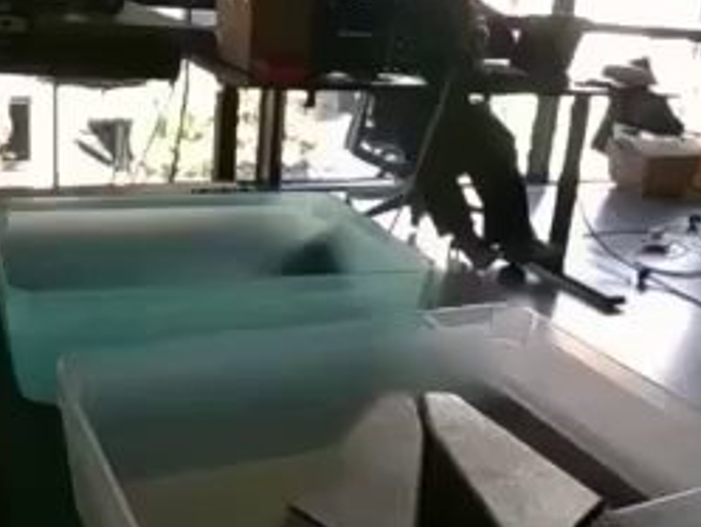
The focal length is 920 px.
Where along the depth axis is the point at (598,252), counting from the camera? Answer in a sentence.
The point at (598,252) sits about 401 centimeters away.

Relative to the camera, is the point at (364,331) farther off than the point at (344,483)? Return a boolean.
true

Who is nearer to the camera, the point at (271,291) or the point at (235,209)? Answer in a sentence.
The point at (271,291) is nearer.

Does the point at (477,128) or the point at (260,452) sit farther from the camera? Answer in a sentence.
The point at (477,128) lies farther out.

How far apart are the point at (477,128) and the point at (235,209) in real space, point to point? Tell me briefly.
About 261 centimeters, straight-line.

